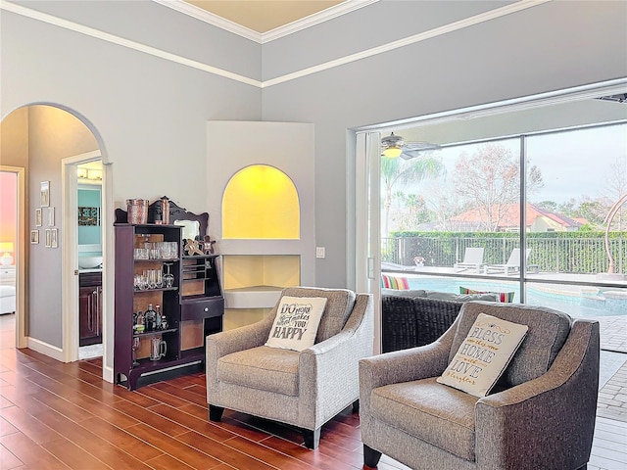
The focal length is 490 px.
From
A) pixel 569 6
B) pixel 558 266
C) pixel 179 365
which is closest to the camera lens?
pixel 569 6

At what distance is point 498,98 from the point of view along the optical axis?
12.2ft

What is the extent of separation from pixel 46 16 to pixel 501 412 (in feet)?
13.6

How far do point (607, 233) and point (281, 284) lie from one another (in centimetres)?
382

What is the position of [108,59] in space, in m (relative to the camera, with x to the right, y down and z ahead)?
(-1.76, -1.51, 4.20)

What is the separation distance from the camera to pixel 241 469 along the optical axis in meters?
2.72

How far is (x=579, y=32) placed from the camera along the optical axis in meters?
3.33

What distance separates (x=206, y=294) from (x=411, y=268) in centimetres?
297

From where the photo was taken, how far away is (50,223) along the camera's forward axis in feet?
17.4

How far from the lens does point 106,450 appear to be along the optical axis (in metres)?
2.97

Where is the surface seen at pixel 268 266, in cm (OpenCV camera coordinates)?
(-49, 35, 542)

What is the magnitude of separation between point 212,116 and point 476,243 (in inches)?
148

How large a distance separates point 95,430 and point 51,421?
16.5 inches

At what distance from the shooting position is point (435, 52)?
4078mm

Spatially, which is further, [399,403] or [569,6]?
[569,6]

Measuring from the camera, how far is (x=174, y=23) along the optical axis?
464cm

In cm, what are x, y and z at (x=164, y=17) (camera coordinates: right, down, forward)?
(-139, -203, 456)

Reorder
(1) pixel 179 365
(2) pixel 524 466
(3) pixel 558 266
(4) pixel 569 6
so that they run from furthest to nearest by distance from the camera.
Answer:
(3) pixel 558 266, (1) pixel 179 365, (4) pixel 569 6, (2) pixel 524 466

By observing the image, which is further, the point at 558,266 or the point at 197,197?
the point at 558,266

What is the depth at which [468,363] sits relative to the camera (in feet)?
8.70

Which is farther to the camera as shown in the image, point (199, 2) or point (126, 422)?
point (199, 2)

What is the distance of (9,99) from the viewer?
361cm

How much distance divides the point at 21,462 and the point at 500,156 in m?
5.89
